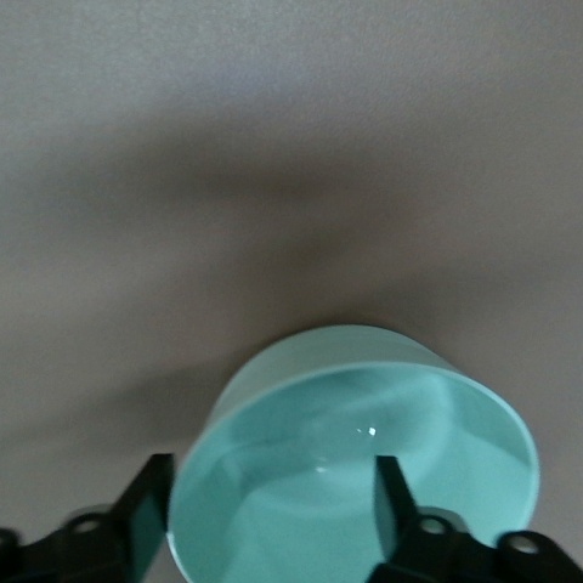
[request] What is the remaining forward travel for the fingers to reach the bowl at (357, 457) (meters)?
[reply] 0.033 meters.
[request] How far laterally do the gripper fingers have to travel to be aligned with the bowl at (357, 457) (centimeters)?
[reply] Right by 3.2 centimeters.
